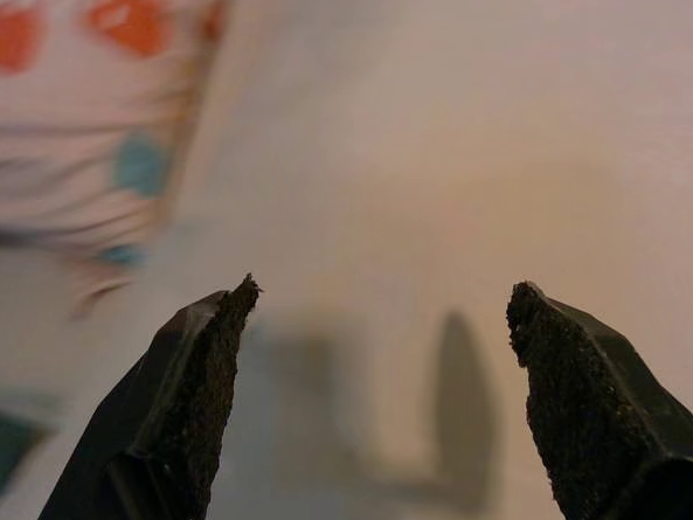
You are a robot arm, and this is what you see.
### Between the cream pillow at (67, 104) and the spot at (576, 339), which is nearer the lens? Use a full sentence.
Weighing the spot at (576, 339) against the cream pillow at (67, 104) for camera distance, the nearer is the spot at (576, 339).

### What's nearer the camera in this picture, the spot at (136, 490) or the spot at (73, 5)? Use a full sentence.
Between the spot at (136, 490) and the spot at (73, 5), the lens is nearest to the spot at (136, 490).

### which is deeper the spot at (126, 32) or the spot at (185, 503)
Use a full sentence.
In terms of distance to the camera, between the spot at (126, 32) and the spot at (185, 503) the larger belongs to the spot at (126, 32).

